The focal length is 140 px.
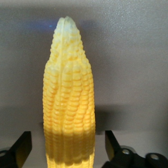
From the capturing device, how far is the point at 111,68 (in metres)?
0.129

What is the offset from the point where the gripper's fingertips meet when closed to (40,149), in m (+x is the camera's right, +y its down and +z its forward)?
(-0.036, 0.021, 0.003)

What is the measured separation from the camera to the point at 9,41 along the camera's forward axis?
0.373 feet

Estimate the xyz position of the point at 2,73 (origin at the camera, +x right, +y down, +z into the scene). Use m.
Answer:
(-0.078, -0.010, 0.125)

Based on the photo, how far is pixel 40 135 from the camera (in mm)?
158

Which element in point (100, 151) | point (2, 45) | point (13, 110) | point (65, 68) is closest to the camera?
point (65, 68)

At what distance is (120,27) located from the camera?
115 mm

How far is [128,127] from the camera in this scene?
0.159 metres

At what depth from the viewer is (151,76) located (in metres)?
0.134

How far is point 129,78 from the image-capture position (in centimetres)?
13.4

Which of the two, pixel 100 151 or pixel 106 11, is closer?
pixel 106 11

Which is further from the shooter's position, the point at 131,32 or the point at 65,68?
the point at 131,32

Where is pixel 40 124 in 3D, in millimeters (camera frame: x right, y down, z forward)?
(-50, 46, 151)

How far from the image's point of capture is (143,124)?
0.517 ft

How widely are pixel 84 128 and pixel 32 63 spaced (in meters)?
0.074

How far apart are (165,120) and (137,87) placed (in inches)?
2.24

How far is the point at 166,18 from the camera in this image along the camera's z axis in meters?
0.114

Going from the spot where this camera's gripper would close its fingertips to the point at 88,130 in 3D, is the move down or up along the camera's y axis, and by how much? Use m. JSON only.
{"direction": "up", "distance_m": 0.022}

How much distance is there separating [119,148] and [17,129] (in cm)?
11.3

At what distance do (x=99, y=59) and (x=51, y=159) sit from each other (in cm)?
10.0

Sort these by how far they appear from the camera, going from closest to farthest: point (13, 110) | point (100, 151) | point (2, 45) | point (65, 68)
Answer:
point (65, 68) < point (2, 45) < point (13, 110) < point (100, 151)

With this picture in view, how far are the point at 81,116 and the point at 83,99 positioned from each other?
0.014 m

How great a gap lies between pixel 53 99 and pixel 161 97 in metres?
0.113

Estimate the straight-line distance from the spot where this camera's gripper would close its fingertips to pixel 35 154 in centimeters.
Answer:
5.3

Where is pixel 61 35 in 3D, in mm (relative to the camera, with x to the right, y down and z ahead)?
(-16, -34, 96)

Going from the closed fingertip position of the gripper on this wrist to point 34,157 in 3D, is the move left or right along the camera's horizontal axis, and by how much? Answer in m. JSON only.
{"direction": "left", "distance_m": 0.045}

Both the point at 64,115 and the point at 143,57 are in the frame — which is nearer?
the point at 64,115
